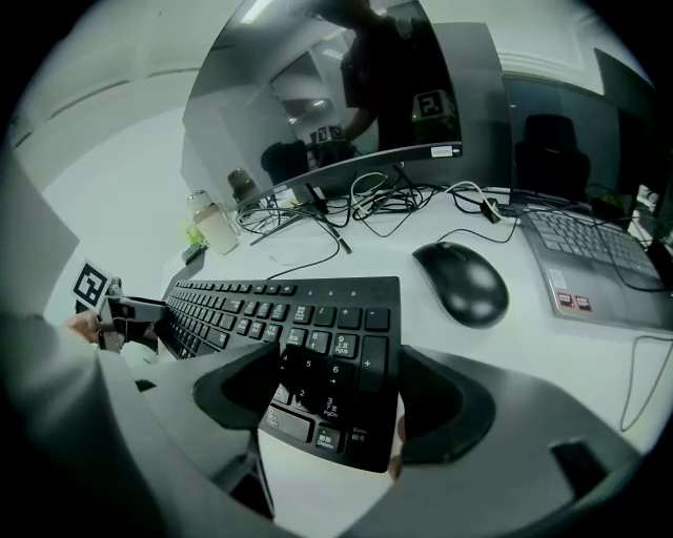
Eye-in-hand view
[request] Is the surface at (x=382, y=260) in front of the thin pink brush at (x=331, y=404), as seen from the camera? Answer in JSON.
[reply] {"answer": null}
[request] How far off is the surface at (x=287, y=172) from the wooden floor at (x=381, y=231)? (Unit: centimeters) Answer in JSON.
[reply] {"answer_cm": null}
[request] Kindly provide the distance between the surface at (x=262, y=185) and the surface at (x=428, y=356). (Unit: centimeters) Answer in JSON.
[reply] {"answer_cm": 41.2}
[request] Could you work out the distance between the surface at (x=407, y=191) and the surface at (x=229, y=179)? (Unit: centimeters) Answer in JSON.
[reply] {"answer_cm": 47.6}
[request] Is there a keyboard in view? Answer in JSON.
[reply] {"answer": true}
